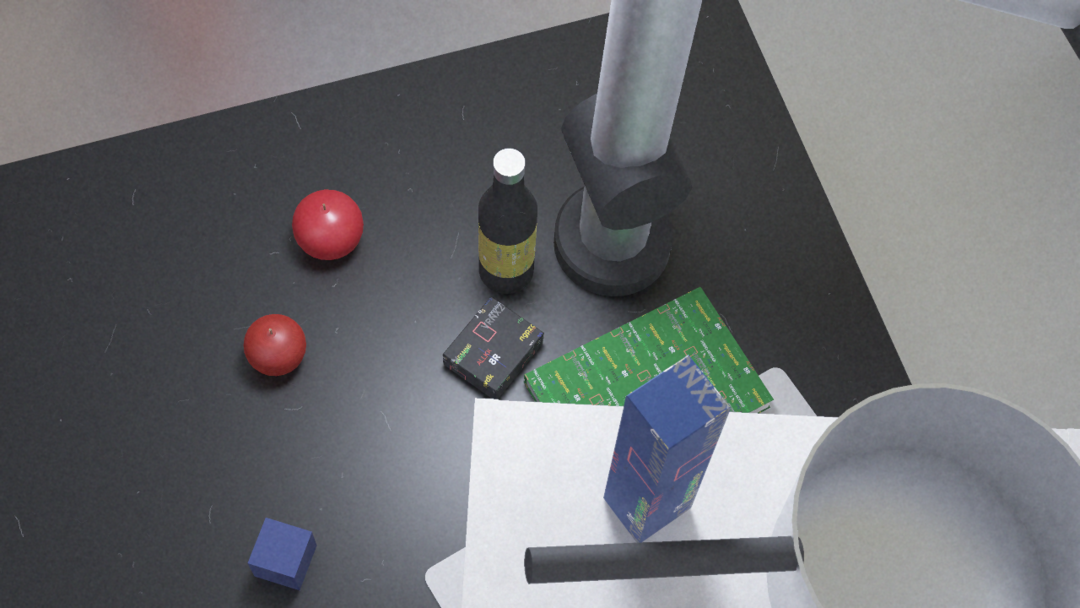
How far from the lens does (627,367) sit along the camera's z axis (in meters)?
1.61

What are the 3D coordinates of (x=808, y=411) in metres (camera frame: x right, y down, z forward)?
(0.282, 0.113, 1.623)

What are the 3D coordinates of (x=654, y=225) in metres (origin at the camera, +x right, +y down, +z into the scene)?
(0.124, -0.084, 1.673)

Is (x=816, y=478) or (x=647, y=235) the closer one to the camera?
(x=816, y=478)

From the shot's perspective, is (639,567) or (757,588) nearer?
(639,567)

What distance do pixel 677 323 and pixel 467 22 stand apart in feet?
4.07

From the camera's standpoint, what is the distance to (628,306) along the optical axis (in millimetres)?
1670

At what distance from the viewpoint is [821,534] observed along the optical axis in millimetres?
1070

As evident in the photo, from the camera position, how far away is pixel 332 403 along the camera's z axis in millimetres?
1613

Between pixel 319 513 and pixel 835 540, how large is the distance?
65.5 cm

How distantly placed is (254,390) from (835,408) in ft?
2.00

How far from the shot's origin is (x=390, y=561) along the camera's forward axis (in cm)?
154.4

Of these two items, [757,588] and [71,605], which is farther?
[71,605]

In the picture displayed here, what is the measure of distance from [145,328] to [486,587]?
28.47 inches

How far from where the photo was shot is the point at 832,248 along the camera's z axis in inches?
67.24

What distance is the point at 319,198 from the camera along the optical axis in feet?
5.37

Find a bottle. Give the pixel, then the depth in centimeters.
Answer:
(507,227), 154.0 centimeters

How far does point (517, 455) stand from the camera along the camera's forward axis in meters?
1.09
